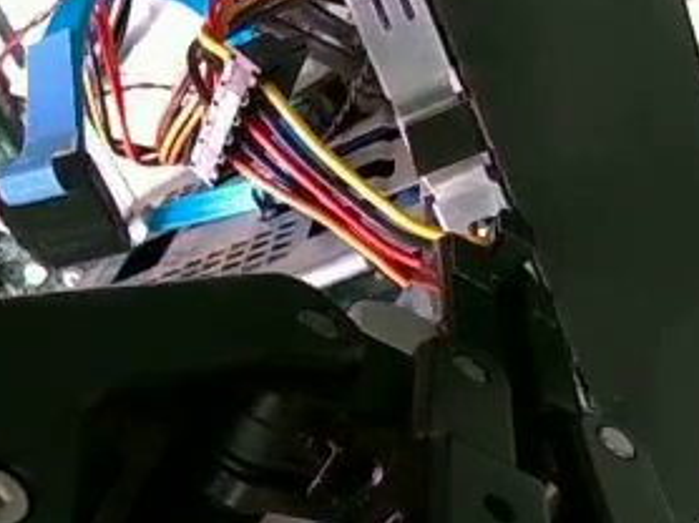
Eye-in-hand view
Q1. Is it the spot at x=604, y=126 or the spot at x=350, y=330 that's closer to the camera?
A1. spot at x=350, y=330

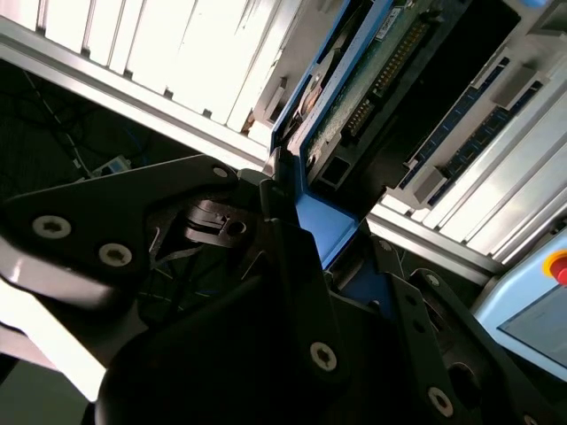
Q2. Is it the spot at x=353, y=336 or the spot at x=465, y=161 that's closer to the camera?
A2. spot at x=353, y=336

